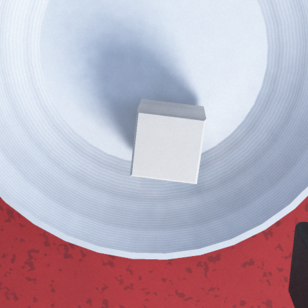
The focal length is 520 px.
Measure the straight-line distance from the spot at pixel 211,101 to the plate at 89,83. -> 5.4cm.
Tell me the distance from the viewpoint to the spot at pixel 26,19. -> 22.0cm.
What's the length of the vector from the spot at pixel 156,149 to the cube at 168,141? -> 0.6cm.
is the camera less than 10cm away from the cube at 168,141 -> No.
Calculate the distance from the spot at pixel 226,132 to the spot at pixel 94,81. -> 6.3cm.
In this picture, how far from the camera is the plate at 89,83? -> 22.9cm.
